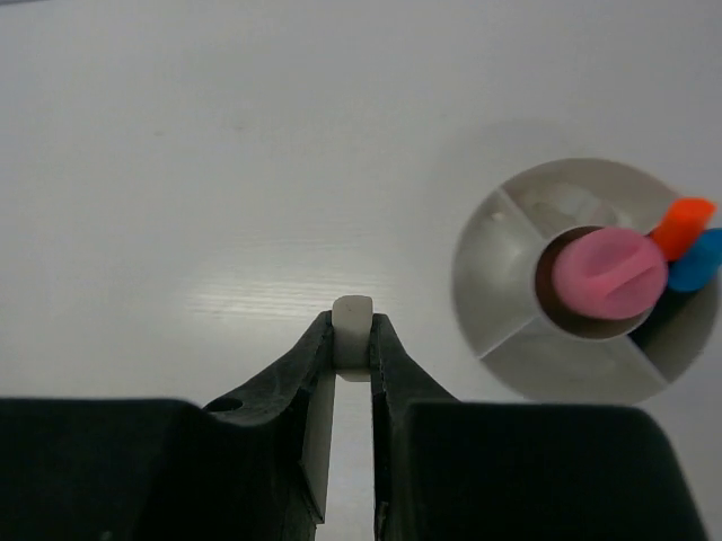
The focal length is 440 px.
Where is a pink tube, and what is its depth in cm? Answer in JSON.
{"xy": [609, 274], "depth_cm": 18.9}
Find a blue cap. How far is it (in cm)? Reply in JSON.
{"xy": [702, 259], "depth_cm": 22.8}
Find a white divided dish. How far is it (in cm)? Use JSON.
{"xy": [487, 295], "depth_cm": 27.4}
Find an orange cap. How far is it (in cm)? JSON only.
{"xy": [684, 225], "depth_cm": 23.2}
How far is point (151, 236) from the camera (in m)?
0.405
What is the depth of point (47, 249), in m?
0.424
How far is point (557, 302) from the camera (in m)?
0.230
